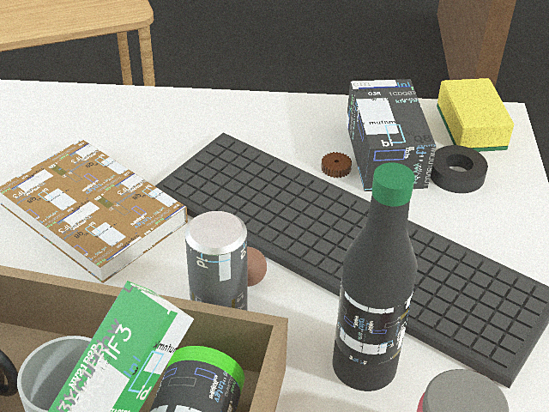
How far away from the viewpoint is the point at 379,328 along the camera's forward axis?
0.67m

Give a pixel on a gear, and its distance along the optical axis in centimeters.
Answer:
[336, 165], 94.4 centimeters

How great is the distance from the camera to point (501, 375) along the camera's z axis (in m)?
0.73

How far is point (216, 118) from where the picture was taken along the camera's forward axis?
3.363 ft

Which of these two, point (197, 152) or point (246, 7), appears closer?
point (197, 152)

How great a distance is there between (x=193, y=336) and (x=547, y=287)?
14.06 inches

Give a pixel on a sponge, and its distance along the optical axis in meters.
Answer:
(474, 114), 0.972 meters

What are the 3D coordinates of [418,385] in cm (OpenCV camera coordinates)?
(13.1, 16.4, 73.4)

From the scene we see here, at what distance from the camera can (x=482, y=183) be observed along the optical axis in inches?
36.77

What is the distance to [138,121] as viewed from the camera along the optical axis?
1017 millimetres

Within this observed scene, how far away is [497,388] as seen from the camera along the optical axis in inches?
24.20

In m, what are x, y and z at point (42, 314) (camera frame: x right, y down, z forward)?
(-0.216, 0.101, 0.750)

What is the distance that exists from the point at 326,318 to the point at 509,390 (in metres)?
0.18

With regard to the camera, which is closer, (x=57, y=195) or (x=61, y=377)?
(x=61, y=377)

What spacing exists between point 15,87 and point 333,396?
618 mm

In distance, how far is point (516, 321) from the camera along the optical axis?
77.3 centimetres

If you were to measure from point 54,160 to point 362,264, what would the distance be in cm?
44.0

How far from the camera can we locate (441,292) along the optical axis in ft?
2.61

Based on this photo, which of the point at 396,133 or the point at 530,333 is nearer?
the point at 530,333
